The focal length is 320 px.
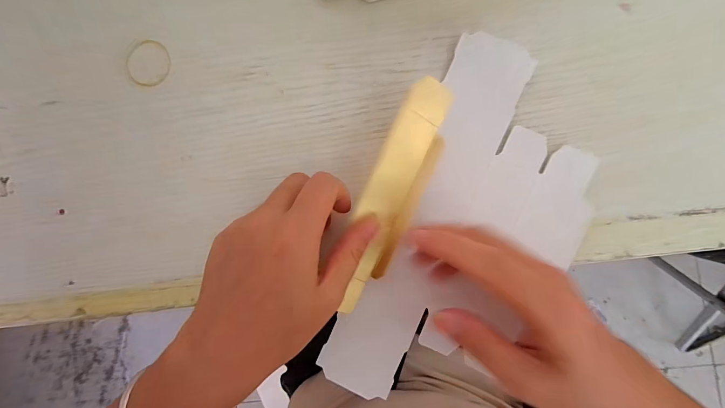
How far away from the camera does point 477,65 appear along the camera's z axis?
21.0 centimetres

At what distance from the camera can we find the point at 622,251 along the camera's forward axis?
0.205 meters

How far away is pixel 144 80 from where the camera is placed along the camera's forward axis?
23.8 cm

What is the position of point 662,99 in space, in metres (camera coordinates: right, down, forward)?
(0.196, -0.068, 0.206)

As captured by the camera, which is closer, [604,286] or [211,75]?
[211,75]

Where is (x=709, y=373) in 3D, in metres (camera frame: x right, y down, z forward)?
(0.939, 0.458, 0.853)

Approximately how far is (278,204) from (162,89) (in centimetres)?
15.4

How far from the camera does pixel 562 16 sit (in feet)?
0.696

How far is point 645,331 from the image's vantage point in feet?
2.827

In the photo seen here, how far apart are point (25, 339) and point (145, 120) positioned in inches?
49.57

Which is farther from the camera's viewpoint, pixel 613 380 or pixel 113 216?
pixel 113 216

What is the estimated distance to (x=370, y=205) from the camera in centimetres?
19.7

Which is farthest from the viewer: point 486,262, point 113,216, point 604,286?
point 604,286

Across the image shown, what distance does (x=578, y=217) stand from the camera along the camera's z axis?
0.664ft

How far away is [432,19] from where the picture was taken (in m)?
0.218

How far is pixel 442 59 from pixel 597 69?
102 millimetres

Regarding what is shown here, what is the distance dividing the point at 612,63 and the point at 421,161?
14.3cm

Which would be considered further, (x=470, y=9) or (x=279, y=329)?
(x=470, y=9)

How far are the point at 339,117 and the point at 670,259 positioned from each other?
1.176 meters

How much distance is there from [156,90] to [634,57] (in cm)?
33.5

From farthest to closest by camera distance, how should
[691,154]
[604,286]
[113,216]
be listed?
[604,286] > [113,216] > [691,154]

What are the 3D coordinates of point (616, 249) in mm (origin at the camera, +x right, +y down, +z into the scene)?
(166, 30, 206)

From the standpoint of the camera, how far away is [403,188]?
0.665 feet
